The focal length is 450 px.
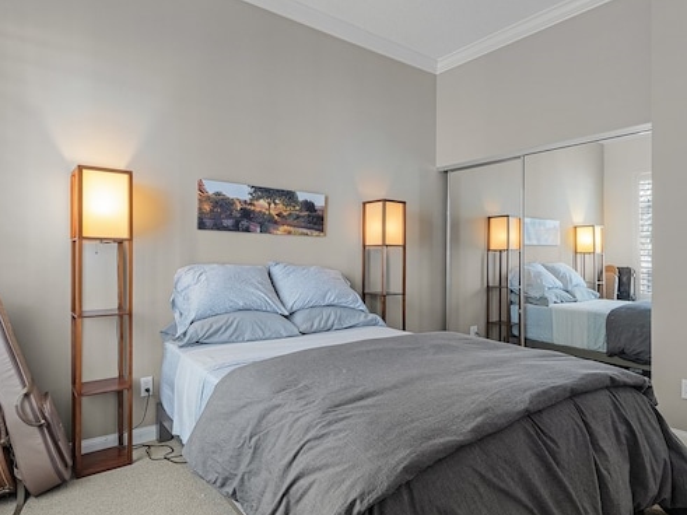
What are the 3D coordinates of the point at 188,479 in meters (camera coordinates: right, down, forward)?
(-0.82, 1.17, 2.33)

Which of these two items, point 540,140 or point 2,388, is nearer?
point 2,388

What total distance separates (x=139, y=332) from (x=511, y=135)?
3398 mm

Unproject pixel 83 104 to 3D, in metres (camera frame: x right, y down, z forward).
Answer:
(-1.55, -0.91, 2.69)

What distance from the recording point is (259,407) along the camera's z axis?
1.65 meters

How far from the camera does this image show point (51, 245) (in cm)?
257

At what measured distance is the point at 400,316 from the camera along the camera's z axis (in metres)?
4.41

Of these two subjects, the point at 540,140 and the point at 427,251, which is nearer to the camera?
the point at 540,140

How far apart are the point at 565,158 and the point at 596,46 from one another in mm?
827

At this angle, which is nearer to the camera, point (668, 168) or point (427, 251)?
point (668, 168)

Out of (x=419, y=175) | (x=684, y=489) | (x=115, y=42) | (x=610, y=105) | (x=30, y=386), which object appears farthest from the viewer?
(x=419, y=175)

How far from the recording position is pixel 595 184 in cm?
357

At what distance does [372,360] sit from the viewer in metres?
2.04

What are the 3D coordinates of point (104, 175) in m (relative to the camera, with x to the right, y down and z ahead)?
(-1.30, -0.44, 2.45)

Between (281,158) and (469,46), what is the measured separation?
216cm

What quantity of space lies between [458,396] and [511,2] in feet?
10.9

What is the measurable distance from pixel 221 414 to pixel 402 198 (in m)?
3.06

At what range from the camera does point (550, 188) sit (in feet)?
12.7

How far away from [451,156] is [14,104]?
3559 mm

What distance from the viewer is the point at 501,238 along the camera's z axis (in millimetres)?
4234

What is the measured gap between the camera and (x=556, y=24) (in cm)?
377

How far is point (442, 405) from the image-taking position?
147 centimetres

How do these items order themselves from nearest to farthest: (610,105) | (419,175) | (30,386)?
(30,386) → (610,105) → (419,175)
